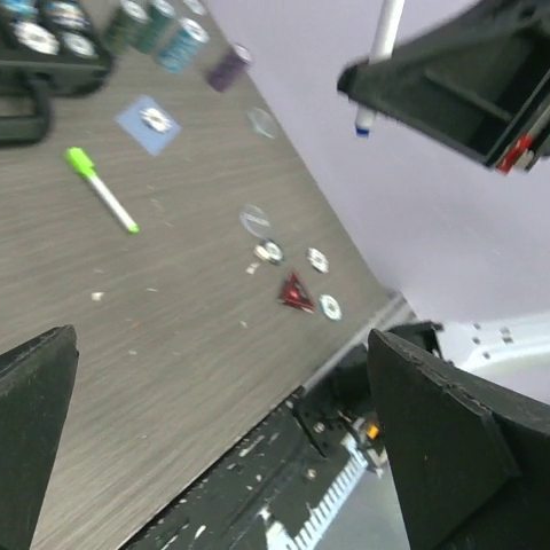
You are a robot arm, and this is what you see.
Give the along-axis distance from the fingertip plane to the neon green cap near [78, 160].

33.9 cm.

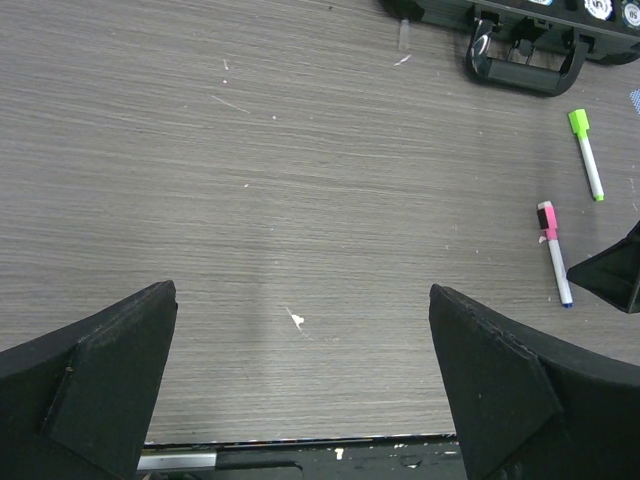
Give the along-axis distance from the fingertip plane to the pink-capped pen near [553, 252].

19.9 cm.

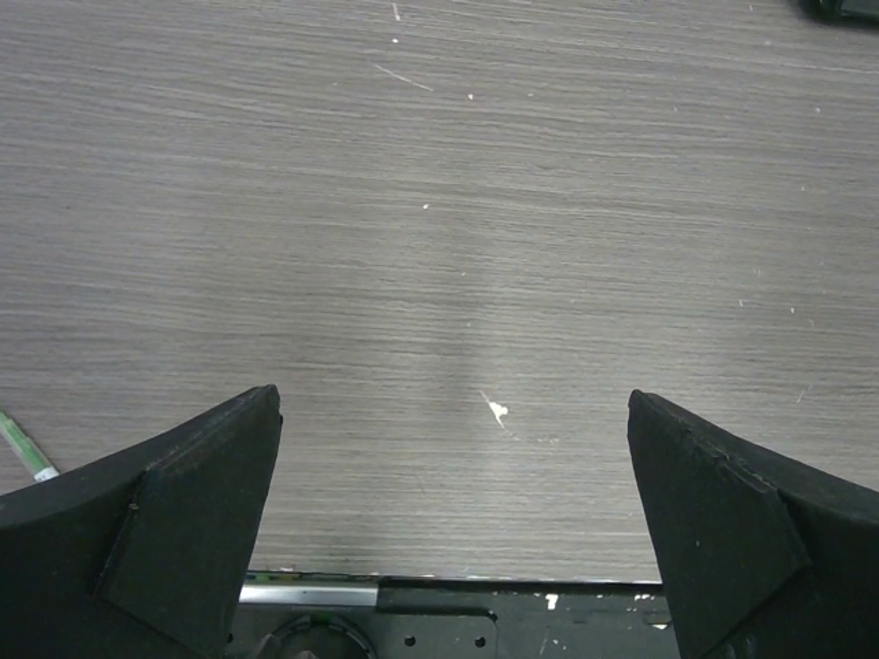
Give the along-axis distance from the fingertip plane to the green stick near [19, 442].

7.7 cm.

